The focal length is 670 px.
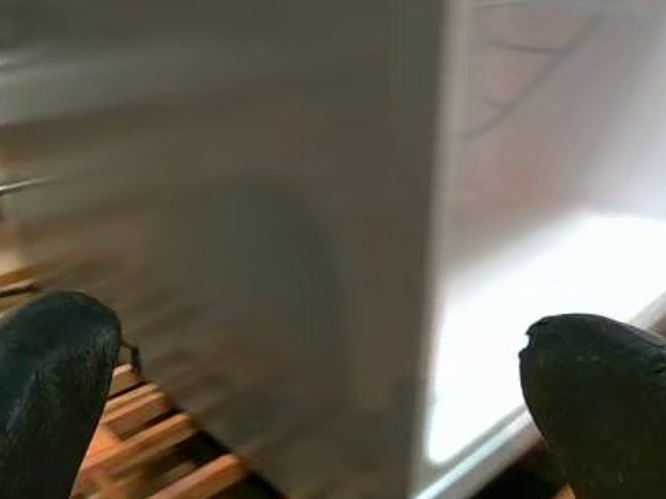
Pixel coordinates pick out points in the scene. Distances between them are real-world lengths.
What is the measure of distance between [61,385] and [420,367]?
153 mm

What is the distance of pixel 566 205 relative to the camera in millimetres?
559

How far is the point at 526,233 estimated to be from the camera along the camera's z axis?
52.5 cm

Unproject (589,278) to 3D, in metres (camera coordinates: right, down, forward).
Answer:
(0.178, 0.020, 0.482)

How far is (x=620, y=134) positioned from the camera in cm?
53.0

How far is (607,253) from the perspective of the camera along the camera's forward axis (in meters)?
0.513

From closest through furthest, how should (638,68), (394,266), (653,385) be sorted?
(653,385), (394,266), (638,68)

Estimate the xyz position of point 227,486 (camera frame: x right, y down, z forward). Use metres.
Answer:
(-0.054, 0.120, 0.330)

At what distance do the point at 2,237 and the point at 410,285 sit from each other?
1.452 feet

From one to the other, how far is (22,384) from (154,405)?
324 millimetres

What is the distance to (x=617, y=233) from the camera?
1.770 ft

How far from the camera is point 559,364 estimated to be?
0.096 metres

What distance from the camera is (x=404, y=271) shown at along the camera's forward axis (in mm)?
206

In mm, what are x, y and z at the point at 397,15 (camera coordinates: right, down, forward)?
(17, -61, 177)

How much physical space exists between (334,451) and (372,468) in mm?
20

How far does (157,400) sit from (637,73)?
41.0 centimetres

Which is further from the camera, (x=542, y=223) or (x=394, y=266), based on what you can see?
(x=542, y=223)

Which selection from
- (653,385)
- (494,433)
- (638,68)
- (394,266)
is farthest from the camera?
(638,68)

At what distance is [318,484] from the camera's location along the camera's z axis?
280 millimetres

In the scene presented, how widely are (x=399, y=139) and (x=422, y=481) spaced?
0.132 m

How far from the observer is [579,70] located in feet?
1.691

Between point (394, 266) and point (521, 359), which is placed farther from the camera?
point (394, 266)
